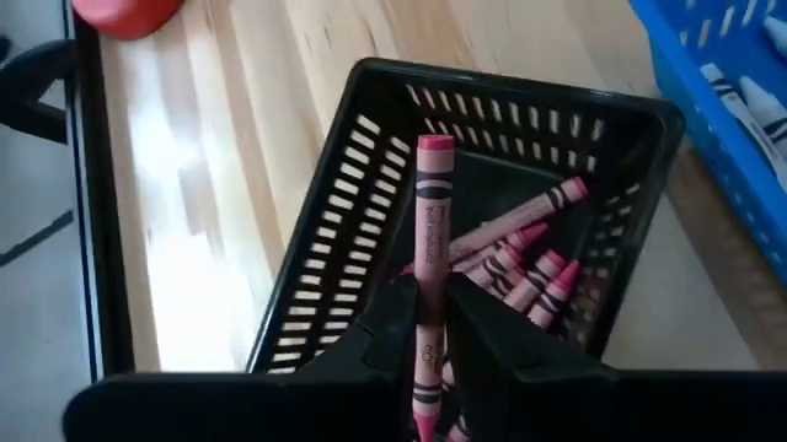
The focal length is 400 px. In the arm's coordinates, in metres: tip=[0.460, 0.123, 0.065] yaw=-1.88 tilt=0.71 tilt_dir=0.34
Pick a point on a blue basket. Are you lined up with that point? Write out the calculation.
Blue basket: pixel (727, 85)
Going straight down, the gripper lands at: (498, 296)
Offset right in the image ~ 0.089 m
Offset up in the image ~ 0.074 m
Image right, in the arm's axes = (cos(yaw), sin(yaw)) = (cos(-1.88), sin(-1.88)) = (-0.304, -0.953)
Image up, in the arm's axes = (-sin(yaw), cos(yaw)) = (0.953, -0.304)
Move = offset right * image right + offset up * image up = 0.089 * (-0.304, -0.953) + 0.074 * (0.953, -0.304) = (0.043, -0.107) m
New position = tip + move = (0.460, 0.123) + (0.043, -0.107) = (0.503, 0.016) m
Distance to move = sqrt(0.043**2 + (-0.107)**2) = 0.115 m
Lined up (within 0.02 m)? 0.115 >= 0.02, so no
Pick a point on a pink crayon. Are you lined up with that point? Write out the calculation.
Pink crayon: pixel (429, 246)
Going straight down, the gripper lands at: (498, 296)
Offset right in the image ~ 0.007 m (measured parallel to the ground, though from here the point appears left of the landing spot)
Offset up in the image ~ 0.012 m
Image right, in the arm's axes = (cos(yaw), sin(yaw)) = (cos(-1.88), sin(-1.88)) = (-0.304, -0.953)
Image up, in the arm's axes = (-sin(yaw), cos(yaw)) = (0.953, -0.304)
Move = offset right * image right + offset up * image up = 0.007 * (-0.304, -0.953) + 0.012 * (0.953, -0.304) = (0.009, -0.010) m
New position = tip + move = (0.460, 0.123) + (0.009, -0.010) = (0.469, 0.113) m
Distance to move = sqrt(0.009**2 + (-0.010)**2) = 0.013 m
Lined up (within 0.02 m)? 0.013 < 0.02, so yes
